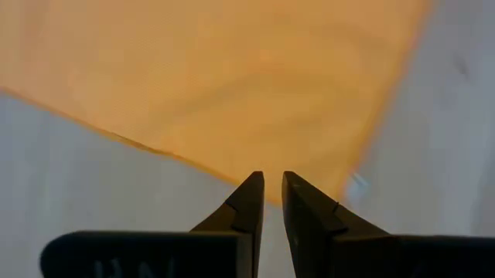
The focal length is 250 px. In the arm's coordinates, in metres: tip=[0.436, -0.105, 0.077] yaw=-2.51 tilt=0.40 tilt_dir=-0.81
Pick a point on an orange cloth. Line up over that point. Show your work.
Orange cloth: pixel (241, 84)
Going straight down, the gripper lands at: (269, 171)
Error right in the picture ~ -0.021 m
Error up in the picture ~ 0.068 m
Picture right, in the arm's axes = (cos(yaw), sin(yaw)) = (cos(-2.51), sin(-2.51)) = (-0.807, -0.590)
Picture up, in the arm's axes = (-sin(yaw), cos(yaw)) = (0.590, -0.807)
Move = error right * picture right + error up * picture up = -0.021 * (-0.807, -0.590) + 0.068 * (0.590, -0.807) = (0.057, -0.042) m
Goal = tip + move = (0.436, -0.105) + (0.057, -0.042) = (0.493, -0.147) m
Length of the move = sqrt(0.057**2 + (-0.042)**2) = 0.071 m
Lined up already (within 0.02 m)? 0.071 >= 0.02, so no
